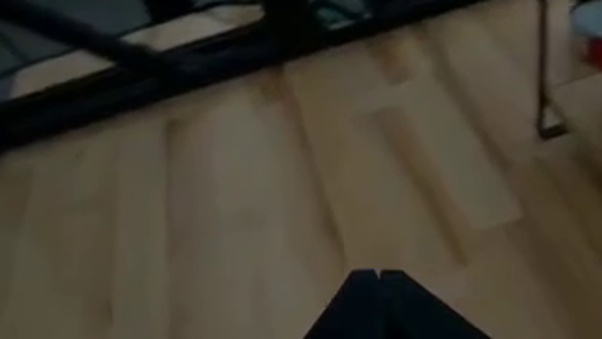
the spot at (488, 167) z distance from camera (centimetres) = 48.0
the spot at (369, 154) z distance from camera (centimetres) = 52.7
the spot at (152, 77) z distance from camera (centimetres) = 67.5
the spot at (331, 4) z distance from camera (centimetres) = 67.8
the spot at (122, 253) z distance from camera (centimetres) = 50.9
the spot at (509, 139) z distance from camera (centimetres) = 49.9
